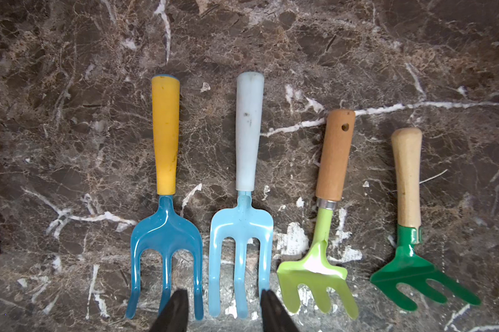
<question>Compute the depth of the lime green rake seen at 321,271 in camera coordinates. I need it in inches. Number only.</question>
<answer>8.6</answer>
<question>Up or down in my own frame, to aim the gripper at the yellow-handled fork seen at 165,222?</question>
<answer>down</answer>
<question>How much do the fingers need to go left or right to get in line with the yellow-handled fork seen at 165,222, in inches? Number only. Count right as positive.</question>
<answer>-2.2</answer>
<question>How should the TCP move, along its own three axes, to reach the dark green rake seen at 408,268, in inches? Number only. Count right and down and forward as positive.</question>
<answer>(7.5, 3.3, 3.7)</answer>
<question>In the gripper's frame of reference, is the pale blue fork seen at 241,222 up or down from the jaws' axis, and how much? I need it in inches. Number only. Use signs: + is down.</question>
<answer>1.5</answer>
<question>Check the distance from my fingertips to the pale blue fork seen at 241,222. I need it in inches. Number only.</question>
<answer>4.5</answer>
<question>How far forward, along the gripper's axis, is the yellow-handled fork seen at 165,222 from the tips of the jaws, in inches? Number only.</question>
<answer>4.1</answer>
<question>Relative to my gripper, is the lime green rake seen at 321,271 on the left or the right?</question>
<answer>right</answer>
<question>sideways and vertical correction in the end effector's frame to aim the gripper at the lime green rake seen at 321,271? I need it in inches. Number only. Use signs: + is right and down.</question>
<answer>(4.0, 3.5)</answer>
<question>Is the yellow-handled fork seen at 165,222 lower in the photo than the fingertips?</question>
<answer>no</answer>
